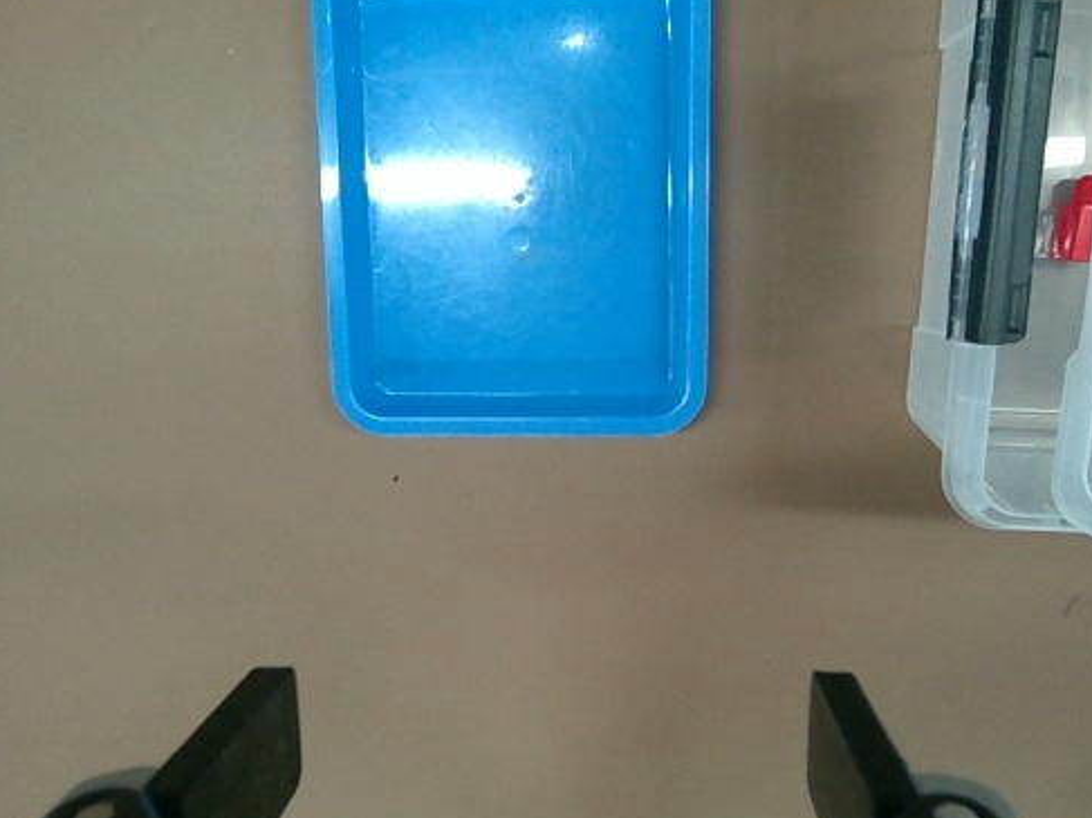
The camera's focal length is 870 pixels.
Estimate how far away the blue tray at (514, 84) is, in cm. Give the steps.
Physical size ~ 26.2 cm
Edges: (321, 183), (707, 183)
Apparent size = 707 - 321 = 386 px
Distance = focal length * physical size / apparent size = 870 * 26.2 / 386 = 59.1 cm
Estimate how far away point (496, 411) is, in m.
0.62
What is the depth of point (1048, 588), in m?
0.66
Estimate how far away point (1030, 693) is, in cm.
67.0
